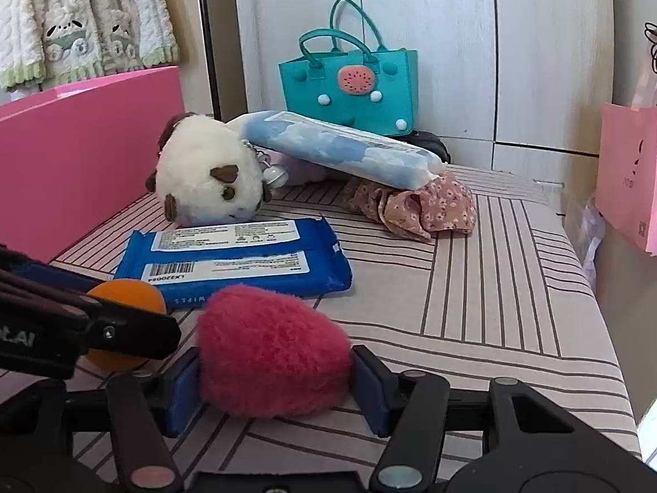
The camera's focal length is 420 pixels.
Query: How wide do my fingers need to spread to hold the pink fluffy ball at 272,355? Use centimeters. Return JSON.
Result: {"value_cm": 5.0}
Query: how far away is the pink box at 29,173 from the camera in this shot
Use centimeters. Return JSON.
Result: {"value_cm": 24.8}
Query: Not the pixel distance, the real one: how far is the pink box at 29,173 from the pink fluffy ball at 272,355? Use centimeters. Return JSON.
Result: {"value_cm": 22.4}
